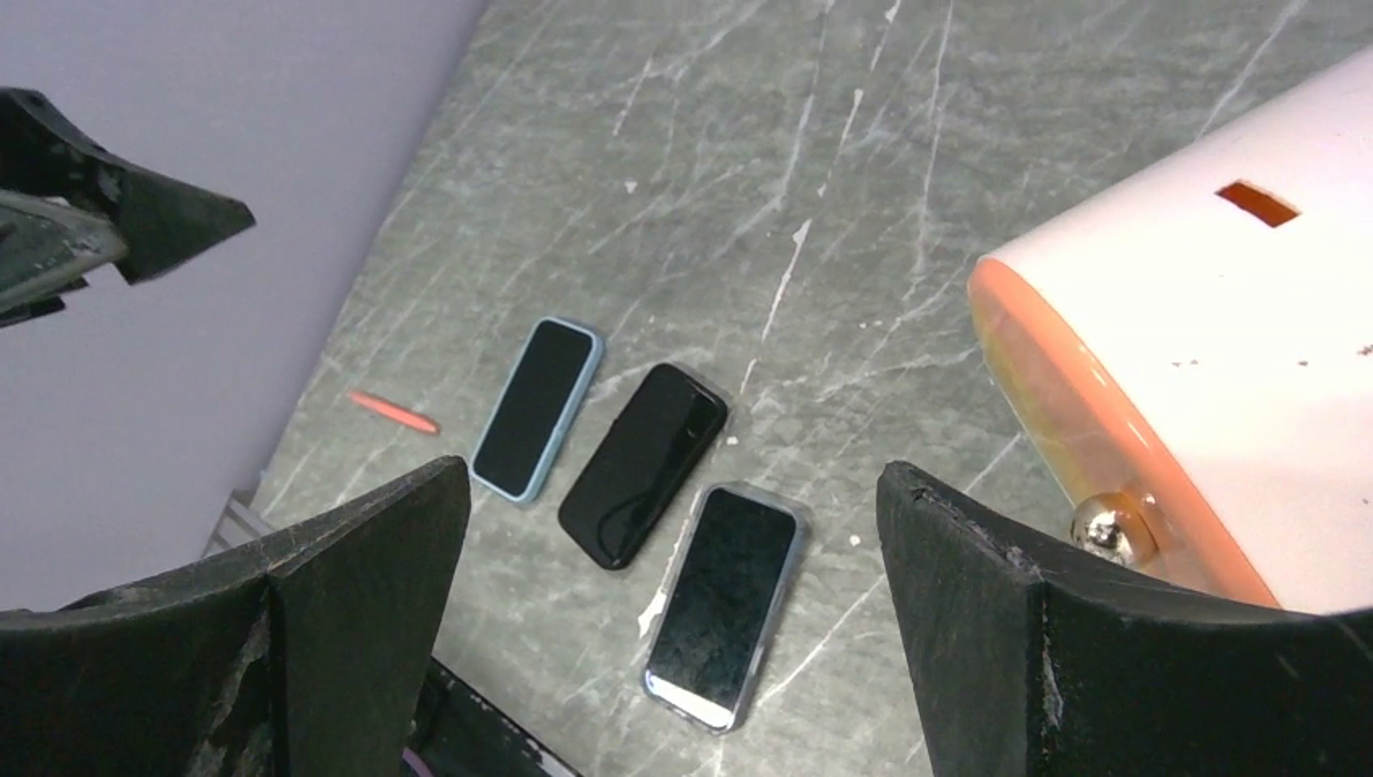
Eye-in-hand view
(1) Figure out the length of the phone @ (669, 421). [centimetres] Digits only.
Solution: 15.3
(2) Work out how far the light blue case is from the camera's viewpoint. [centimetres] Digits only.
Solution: 56.9
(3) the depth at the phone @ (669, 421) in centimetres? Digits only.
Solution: 52.3
